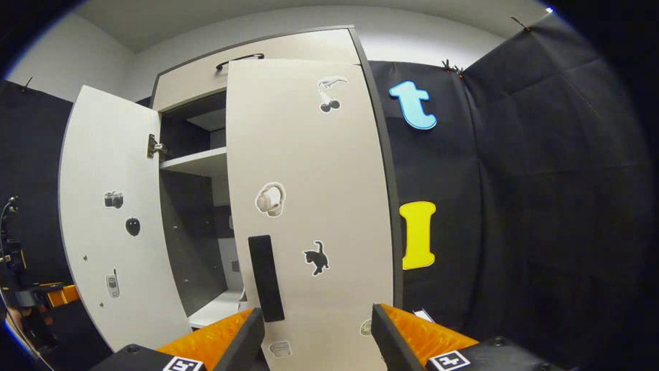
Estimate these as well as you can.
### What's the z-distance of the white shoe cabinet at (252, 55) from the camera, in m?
around 0.426 meters

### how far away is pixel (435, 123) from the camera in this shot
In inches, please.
around 38.2 inches

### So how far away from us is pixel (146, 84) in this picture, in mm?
around 898 millimeters

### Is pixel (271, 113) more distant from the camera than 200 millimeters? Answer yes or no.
yes

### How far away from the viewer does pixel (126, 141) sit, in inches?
around 12.7 inches

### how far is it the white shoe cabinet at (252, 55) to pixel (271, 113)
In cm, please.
around 21.7 centimeters

